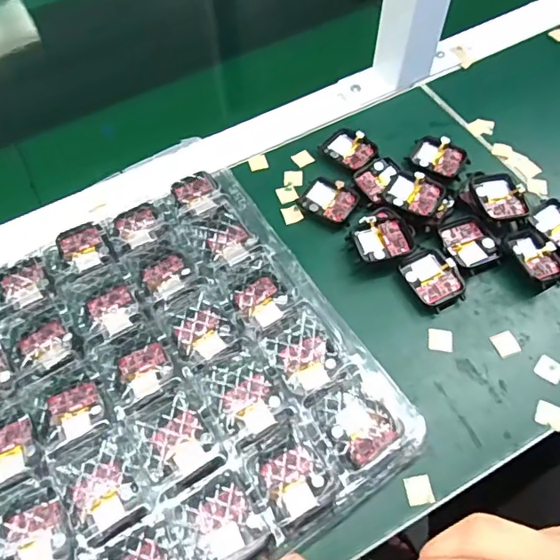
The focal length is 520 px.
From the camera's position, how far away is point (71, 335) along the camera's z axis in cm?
35.7

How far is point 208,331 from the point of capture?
35.6cm

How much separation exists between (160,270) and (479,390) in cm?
23.6

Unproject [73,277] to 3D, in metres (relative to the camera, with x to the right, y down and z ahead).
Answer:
(-0.155, -0.002, 0.379)

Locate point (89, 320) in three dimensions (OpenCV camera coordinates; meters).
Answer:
(-0.136, 0.029, 0.363)

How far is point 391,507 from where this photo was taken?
32.0cm

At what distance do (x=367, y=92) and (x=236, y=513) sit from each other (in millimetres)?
373

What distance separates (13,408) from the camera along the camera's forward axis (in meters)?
0.34

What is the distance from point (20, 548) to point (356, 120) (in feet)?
1.31

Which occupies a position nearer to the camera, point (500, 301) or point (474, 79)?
point (500, 301)

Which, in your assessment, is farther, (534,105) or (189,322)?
(534,105)

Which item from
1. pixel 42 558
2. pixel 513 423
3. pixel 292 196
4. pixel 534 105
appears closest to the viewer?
pixel 42 558

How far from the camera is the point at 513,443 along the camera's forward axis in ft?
1.11

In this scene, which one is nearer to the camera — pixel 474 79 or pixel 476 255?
pixel 476 255

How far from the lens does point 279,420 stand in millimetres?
331

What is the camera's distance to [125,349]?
353 mm

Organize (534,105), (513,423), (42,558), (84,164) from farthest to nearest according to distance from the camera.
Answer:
(84,164)
(534,105)
(513,423)
(42,558)

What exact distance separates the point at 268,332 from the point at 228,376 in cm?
3.9

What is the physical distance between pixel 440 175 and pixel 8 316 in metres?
0.35

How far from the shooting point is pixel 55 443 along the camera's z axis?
0.33m

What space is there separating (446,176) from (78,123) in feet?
3.03

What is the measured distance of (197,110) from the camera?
3.875 feet

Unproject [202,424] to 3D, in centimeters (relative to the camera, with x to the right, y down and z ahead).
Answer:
(-4.9, 9.1, 32.8)
